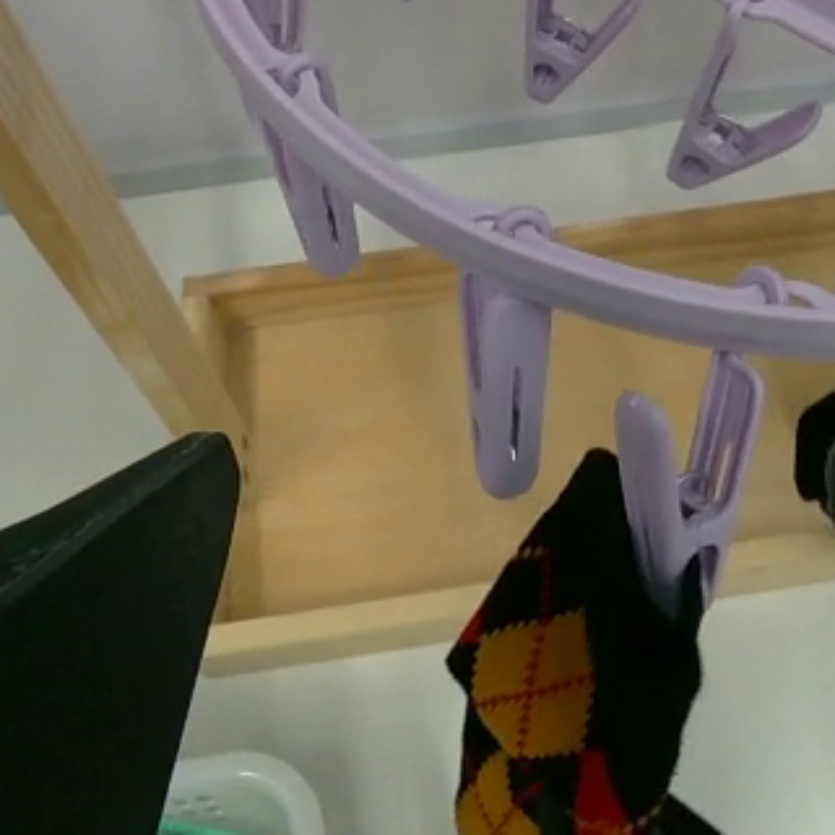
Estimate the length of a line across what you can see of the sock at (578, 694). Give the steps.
True span ≈ 5.8 cm
Edges: (450, 652), (679, 728)
Apparent span = √((679 − 450)² + (728 − 652)²) = 241 px
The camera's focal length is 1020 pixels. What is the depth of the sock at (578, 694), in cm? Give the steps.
Distance from the camera = focal length × true span / apparent span = 1020 × 5.8 / 241 = 24.5 cm
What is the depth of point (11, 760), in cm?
8.8
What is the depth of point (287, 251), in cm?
71.0
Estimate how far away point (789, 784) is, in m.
0.532
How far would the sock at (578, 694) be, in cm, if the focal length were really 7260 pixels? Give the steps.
Distance from the camera = focal length × true span / apparent span = 7260 × 5.8 / 241 = 174.7 cm
